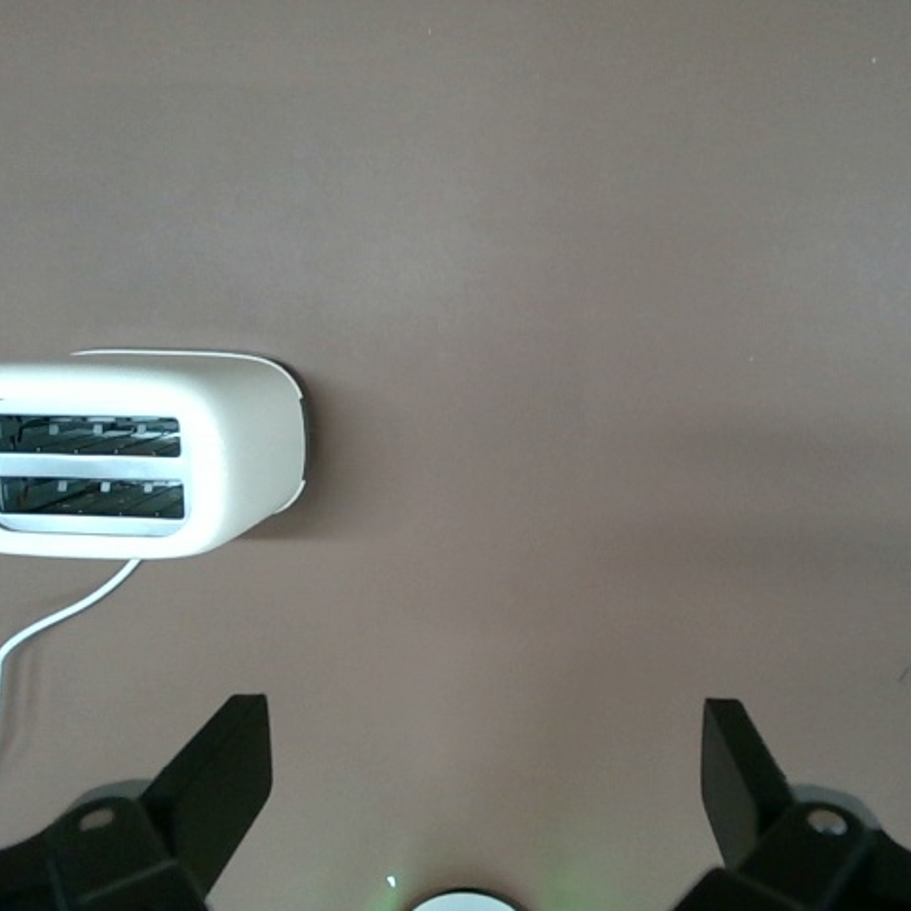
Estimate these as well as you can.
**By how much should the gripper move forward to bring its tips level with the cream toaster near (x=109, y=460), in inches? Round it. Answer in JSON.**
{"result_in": 13}

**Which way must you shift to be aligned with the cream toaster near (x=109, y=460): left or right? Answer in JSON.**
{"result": "left"}

